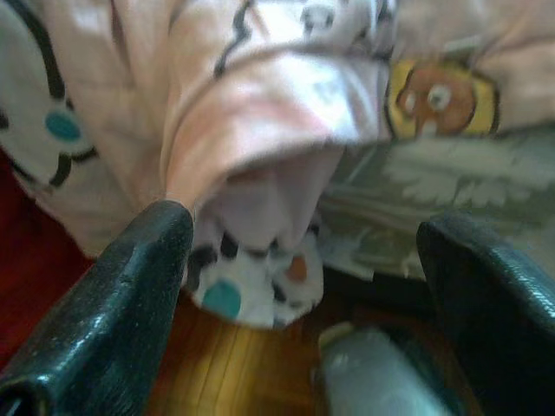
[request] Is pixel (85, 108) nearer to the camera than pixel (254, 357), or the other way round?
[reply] Pixel (85, 108) is closer to the camera.
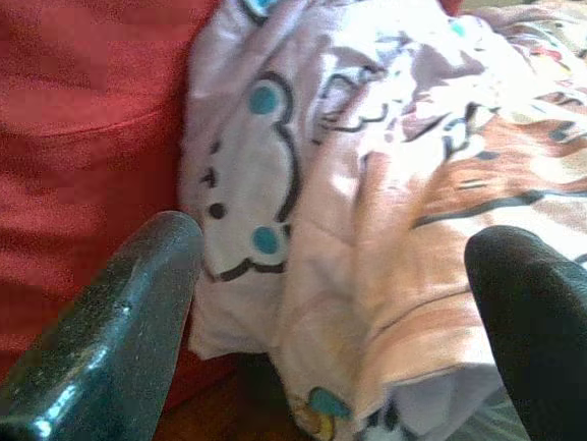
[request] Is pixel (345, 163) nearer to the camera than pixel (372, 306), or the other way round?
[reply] Pixel (372, 306) is closer to the camera.
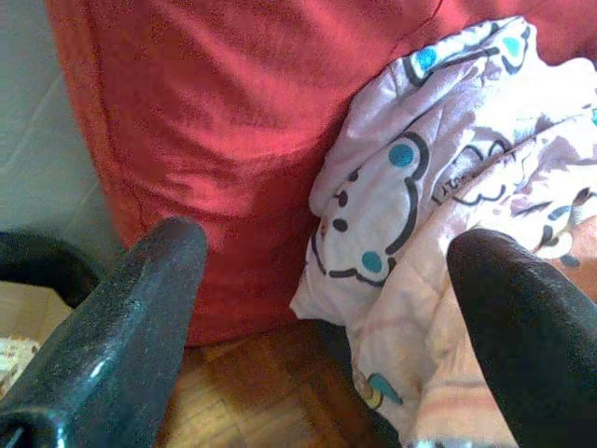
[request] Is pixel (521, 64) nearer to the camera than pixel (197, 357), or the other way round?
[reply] Pixel (521, 64) is closer to the camera.
